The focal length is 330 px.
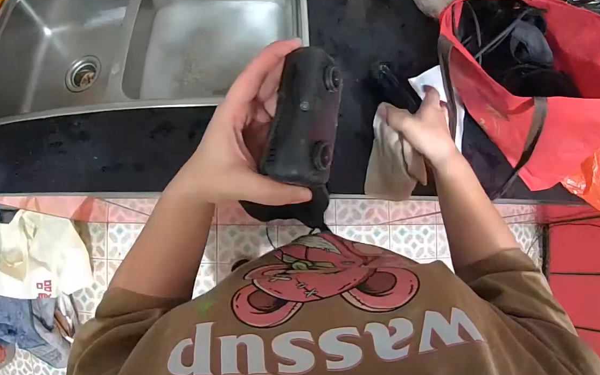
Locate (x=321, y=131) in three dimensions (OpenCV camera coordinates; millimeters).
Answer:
(16, -41, 240)

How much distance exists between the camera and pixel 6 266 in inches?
29.91

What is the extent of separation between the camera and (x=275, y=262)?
1.034 feet

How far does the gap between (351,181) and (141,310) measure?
1.224ft

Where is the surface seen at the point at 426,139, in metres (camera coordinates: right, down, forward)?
(0.161, -0.062, 0.397)

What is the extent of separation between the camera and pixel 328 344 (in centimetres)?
19.6

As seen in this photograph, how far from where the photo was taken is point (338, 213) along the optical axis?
138.5cm

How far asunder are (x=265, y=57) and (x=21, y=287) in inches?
47.04

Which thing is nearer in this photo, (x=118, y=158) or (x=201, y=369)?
(x=201, y=369)

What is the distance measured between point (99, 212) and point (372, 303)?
4.568 ft

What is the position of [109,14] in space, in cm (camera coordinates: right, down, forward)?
(-50.7, -48.4, 70.1)

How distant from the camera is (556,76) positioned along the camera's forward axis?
1.489ft

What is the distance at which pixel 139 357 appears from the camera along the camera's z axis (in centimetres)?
19.4

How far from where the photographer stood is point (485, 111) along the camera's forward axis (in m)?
0.511

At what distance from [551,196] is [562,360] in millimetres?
1901

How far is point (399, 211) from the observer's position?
56.89 inches

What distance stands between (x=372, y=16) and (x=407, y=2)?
3.69 inches

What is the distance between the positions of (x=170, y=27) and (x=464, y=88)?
616mm

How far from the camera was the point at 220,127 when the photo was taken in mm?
254
